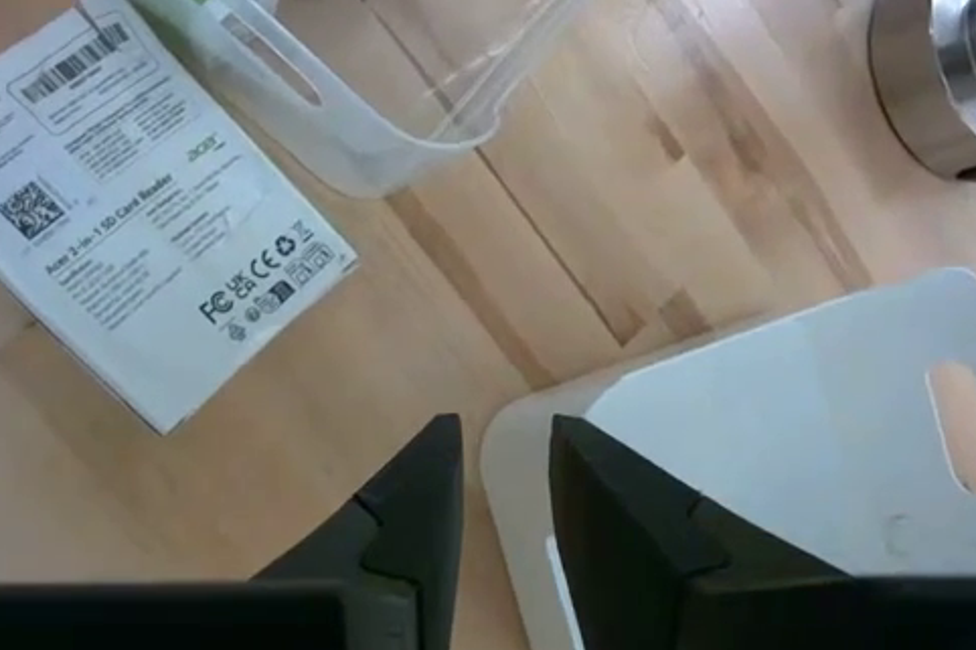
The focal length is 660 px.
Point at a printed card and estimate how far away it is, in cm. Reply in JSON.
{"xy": [118, 201], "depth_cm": 19.9}
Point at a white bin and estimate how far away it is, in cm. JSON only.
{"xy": [784, 484], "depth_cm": 28.8}
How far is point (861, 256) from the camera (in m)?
0.339
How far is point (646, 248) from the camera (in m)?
0.289
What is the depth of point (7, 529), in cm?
19.5
